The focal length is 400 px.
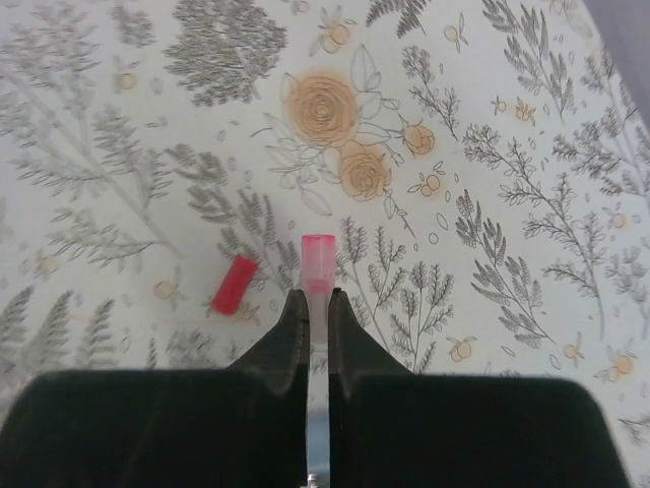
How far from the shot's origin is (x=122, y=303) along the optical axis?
202mm

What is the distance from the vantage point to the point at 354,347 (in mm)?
92

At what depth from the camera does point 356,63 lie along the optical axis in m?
0.220

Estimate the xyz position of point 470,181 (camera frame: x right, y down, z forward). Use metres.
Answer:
(0.086, -0.039, 0.235)

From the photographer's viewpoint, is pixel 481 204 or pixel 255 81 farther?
pixel 481 204

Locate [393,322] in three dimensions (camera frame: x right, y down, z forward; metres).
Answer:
(0.039, 0.043, 0.229)

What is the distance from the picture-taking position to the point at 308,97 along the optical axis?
216mm

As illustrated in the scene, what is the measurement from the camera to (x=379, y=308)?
0.744 ft

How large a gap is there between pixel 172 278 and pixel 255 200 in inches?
2.32

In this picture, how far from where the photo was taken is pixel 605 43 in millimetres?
249

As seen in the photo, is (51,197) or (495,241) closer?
(51,197)

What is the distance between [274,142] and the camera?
21.4cm

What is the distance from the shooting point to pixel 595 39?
0.812 feet

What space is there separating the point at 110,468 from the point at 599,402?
30.9 centimetres

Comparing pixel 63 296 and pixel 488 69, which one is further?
pixel 488 69

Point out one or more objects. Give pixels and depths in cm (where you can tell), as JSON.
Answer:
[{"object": "small red cap", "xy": [234, 284], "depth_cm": 20.5}, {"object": "tiny pink tubular plastic cap", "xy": [318, 252]}]

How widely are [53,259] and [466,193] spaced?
0.737ft

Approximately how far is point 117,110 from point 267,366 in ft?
0.582
